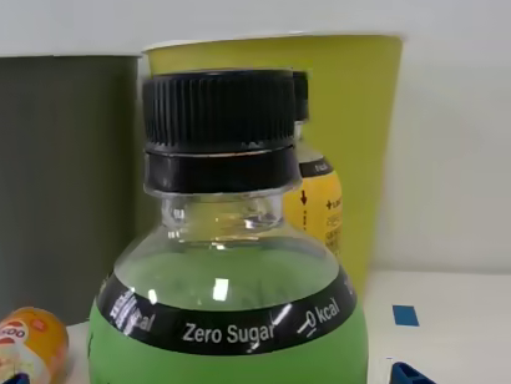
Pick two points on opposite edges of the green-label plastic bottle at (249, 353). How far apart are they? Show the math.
Actual span ≈ 5.6 cm
Endpoints: (87, 353), (367, 353)
Apparent span = 367 − 87 = 280 px
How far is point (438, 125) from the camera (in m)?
0.46
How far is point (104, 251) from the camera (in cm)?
43.2
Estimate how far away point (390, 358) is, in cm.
36.4
